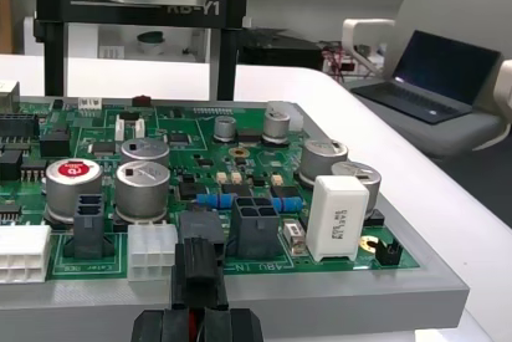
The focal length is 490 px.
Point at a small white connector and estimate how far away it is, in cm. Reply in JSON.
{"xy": [146, 250], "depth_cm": 13.9}
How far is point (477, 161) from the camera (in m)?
2.376
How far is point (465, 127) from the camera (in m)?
1.432
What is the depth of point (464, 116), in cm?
151.6
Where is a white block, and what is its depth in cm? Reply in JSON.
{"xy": [337, 218], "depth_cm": 14.7}
